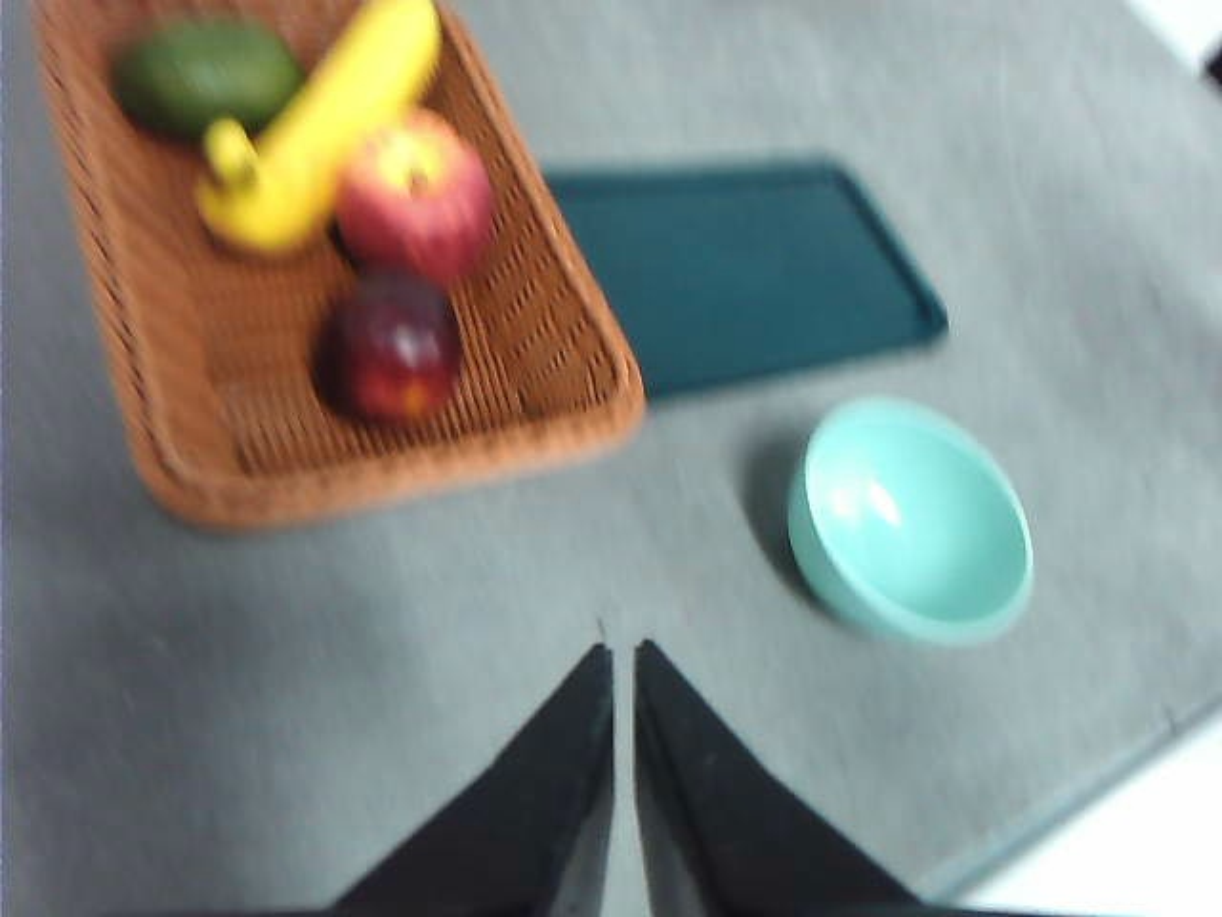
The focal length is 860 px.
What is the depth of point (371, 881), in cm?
7.1
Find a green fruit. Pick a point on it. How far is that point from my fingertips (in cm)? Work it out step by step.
Where the fingertips would meet: at (632, 668), depth: about 12.3 cm
Green fruit: at (203, 73), depth: about 39.1 cm
Ahead = object depth - fingertip depth = 39.1 - 12.3 = 26.8 cm
Right of the fingertips: about -19.0 cm
Down from the fingertips: about -20.3 cm
Straight-line distance = sqrt(ahead^2 + right^2 + down^2) = sqrt(26.8^2 + (-19.0)^2 + (-20.3)^2) = 38.6 cm
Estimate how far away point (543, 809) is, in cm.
8.0
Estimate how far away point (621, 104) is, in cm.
57.0
